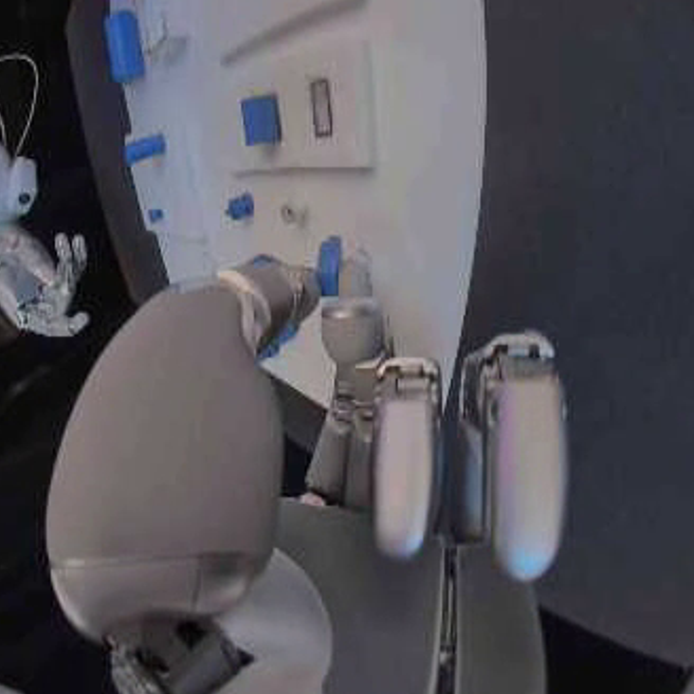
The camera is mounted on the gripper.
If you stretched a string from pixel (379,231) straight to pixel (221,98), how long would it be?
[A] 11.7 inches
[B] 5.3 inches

B

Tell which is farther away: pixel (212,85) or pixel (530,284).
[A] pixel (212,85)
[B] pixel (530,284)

A

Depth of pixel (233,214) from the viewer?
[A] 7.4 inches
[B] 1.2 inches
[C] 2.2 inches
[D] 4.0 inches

A

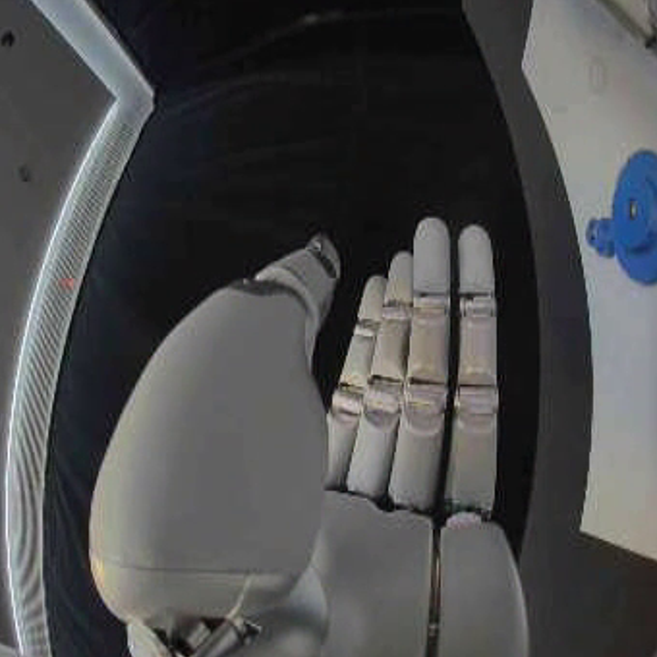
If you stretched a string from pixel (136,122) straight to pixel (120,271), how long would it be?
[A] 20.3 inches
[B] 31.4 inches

B

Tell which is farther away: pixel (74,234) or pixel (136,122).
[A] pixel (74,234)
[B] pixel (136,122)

B

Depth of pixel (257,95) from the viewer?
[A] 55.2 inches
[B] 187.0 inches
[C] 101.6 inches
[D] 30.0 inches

D

